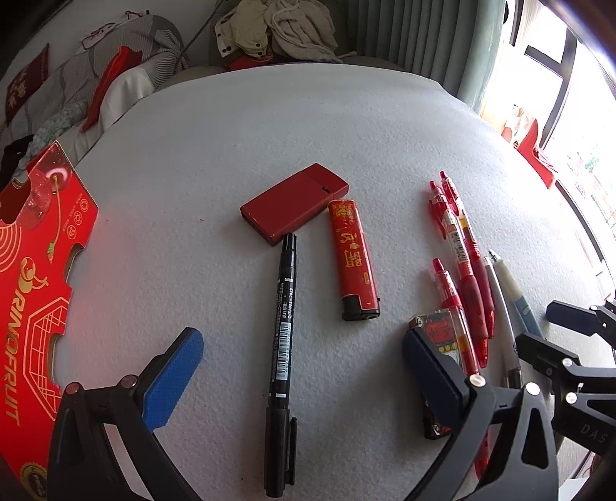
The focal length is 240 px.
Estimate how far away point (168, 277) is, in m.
0.133
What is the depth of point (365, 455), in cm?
8.3
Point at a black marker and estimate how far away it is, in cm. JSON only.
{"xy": [281, 432], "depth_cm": 8.7}
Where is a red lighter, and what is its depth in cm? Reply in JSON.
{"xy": [360, 301], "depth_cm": 11.7}
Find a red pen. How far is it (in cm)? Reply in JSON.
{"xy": [441, 211], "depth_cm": 15.1}
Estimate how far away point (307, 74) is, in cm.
34.1
